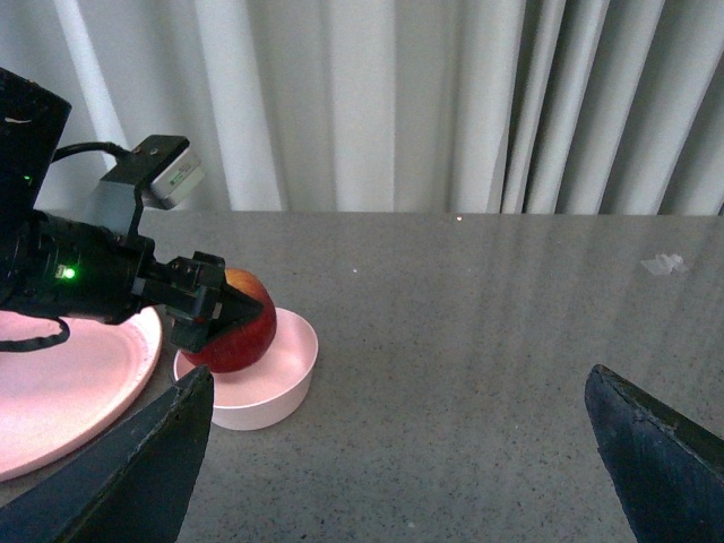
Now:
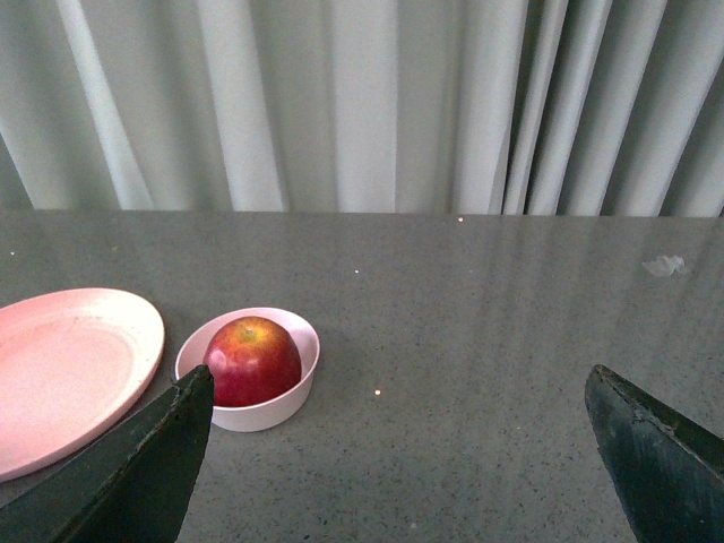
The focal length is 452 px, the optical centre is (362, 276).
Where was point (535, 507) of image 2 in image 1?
[533, 506]
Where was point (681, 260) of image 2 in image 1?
[680, 259]
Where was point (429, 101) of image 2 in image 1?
[427, 100]
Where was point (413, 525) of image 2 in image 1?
[411, 524]
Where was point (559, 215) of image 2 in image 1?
[558, 213]
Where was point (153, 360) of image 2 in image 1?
[150, 359]
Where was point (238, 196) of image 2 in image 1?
[236, 196]
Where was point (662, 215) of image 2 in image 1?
[661, 213]
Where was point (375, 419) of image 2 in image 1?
[372, 418]
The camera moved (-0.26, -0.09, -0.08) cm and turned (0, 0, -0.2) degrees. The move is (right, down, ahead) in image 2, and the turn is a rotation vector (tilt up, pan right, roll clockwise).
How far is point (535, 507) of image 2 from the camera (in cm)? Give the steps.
Match in image 1: (533, 506)
Lens distortion: small
Without the rotation = (533, 506) rotated by (0, 0, 0.2) degrees = (532, 507)
Parallax in x = 532 − 535 = -3 px, too small to triangulate
Estimated depth ≈ 31.8 cm
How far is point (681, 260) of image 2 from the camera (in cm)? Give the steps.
Match in image 1: (680, 259)
Lens distortion: small
Without the rotation = (680, 259) rotated by (0, 0, 0.2) degrees = (680, 260)
Parallax in x = 680 − 681 = -1 px, too small to triangulate
Estimated depth ≈ 59.8 cm
